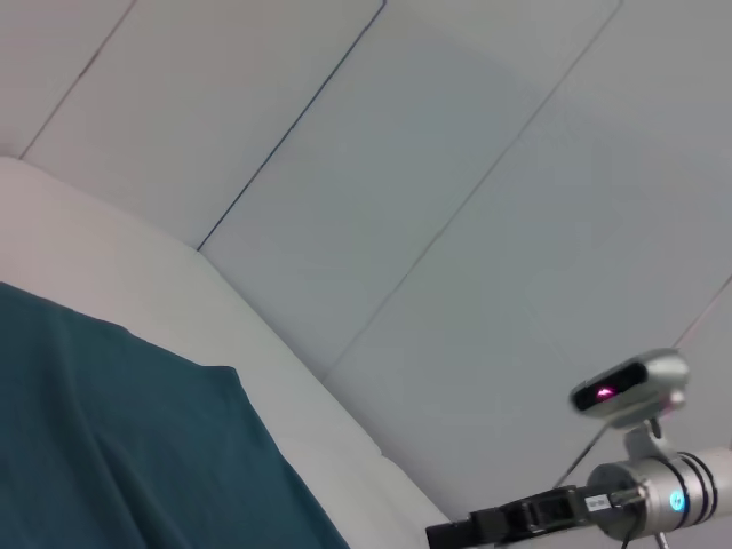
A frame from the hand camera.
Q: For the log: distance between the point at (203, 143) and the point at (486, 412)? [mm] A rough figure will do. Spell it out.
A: six hundred forty-six millimetres
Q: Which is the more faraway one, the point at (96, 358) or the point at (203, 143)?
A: the point at (203, 143)
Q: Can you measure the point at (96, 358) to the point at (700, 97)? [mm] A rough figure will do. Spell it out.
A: eight hundred forty-eight millimetres
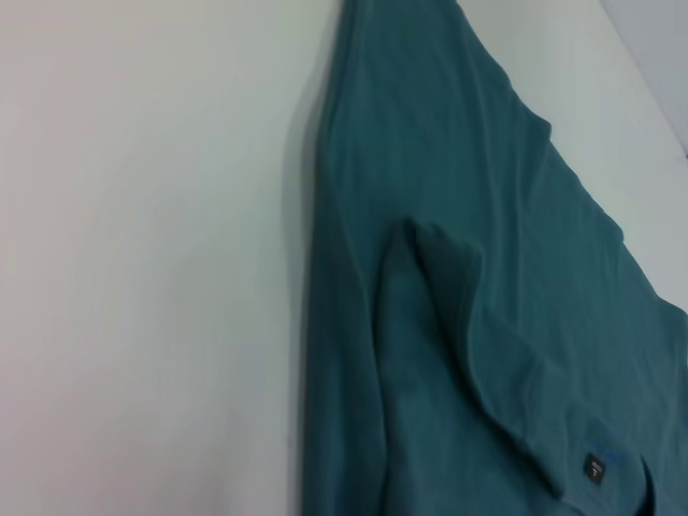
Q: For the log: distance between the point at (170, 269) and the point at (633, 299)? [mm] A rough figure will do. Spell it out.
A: five hundred six millimetres
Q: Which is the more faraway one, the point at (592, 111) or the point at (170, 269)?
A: the point at (592, 111)
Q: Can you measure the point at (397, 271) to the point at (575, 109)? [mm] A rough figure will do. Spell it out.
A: four hundred forty millimetres
